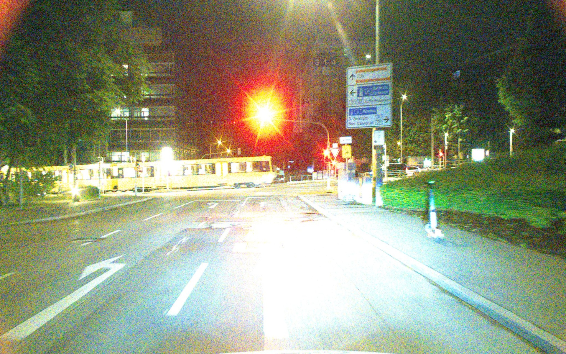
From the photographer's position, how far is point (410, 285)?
677 cm

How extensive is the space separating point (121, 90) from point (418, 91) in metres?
66.0

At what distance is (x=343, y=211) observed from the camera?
59.0 ft

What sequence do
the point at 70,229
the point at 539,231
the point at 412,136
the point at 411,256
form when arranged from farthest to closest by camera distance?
1. the point at 412,136
2. the point at 70,229
3. the point at 539,231
4. the point at 411,256

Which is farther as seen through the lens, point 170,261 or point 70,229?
point 70,229

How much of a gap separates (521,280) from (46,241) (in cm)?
1034

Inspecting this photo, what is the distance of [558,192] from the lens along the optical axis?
33.6 feet

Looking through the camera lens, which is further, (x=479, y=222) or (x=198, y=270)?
(x=479, y=222)

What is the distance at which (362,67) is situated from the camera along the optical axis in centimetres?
2011

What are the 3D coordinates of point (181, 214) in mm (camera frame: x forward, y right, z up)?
(19258, -4313, -1542)

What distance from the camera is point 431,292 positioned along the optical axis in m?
6.32

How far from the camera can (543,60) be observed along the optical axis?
1501 inches

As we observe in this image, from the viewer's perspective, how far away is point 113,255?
9.34 meters

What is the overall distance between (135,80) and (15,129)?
5131 millimetres

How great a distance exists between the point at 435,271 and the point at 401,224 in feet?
18.7

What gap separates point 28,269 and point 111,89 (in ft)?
42.5

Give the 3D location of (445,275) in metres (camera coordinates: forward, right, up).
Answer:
(6.97, 2.32, -1.40)

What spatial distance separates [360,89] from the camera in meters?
20.2

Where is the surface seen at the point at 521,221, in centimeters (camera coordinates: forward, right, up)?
(1061, 521, -101)

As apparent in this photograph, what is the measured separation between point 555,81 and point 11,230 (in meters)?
38.7

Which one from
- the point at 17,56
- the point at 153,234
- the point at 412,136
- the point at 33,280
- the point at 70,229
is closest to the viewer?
the point at 33,280

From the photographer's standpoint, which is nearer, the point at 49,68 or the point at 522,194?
the point at 522,194

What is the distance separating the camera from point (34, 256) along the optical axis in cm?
939
